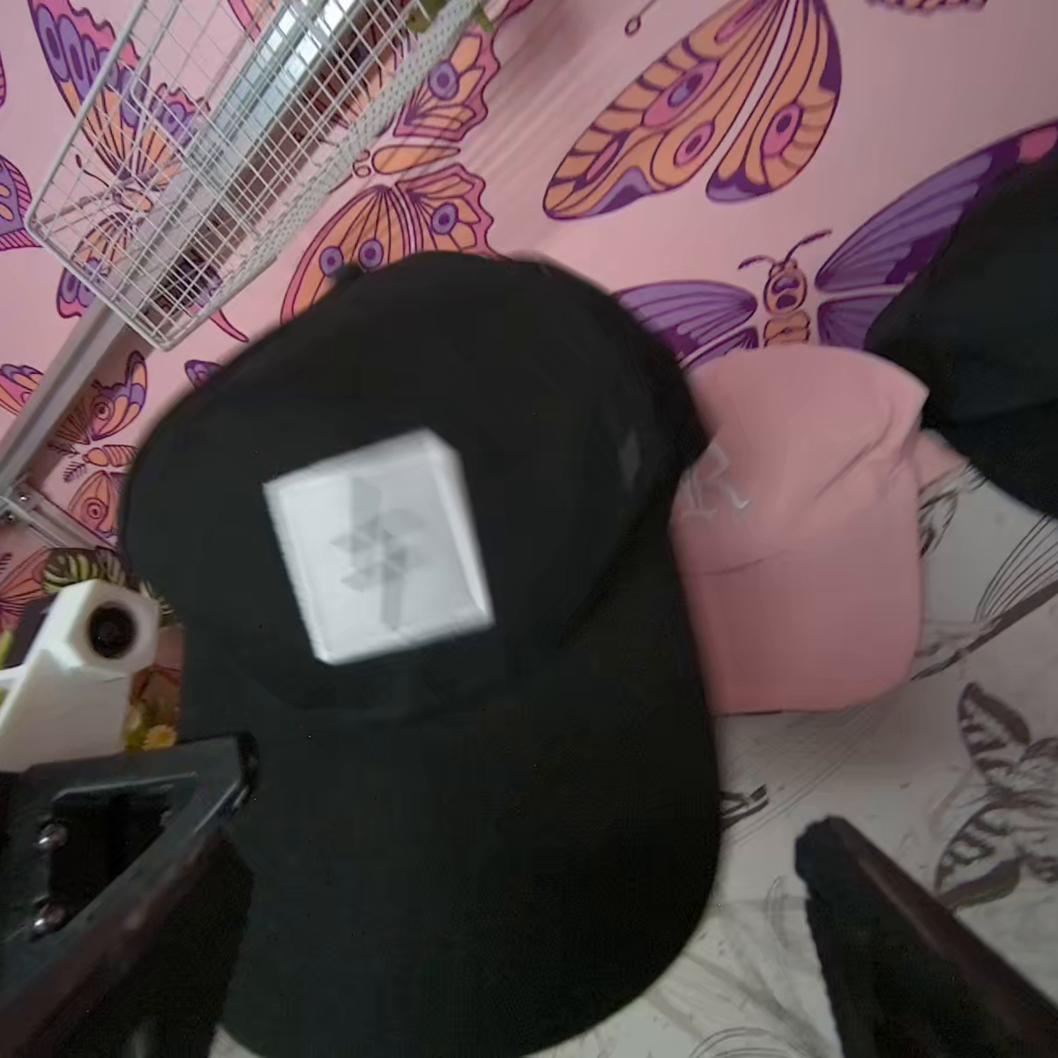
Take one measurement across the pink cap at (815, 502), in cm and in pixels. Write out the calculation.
Real size ≈ 18.3 cm
Edge pixels: (789, 711), (835, 346)
Size in pixels = sqrt((835 - 789)^2 + (711 - 346)^2) = 368 px
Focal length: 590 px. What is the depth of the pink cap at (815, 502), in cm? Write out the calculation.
Distance from the camera = focal length * real size / size in pixels = 590 * 18.3 / 368 = 29.3 cm
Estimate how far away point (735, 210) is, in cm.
42.1
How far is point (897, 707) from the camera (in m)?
0.282
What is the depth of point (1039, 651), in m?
0.259
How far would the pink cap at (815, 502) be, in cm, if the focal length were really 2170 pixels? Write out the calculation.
Distance from the camera = focal length * real size / size in pixels = 2170 * 18.3 / 368 = 107.9 cm
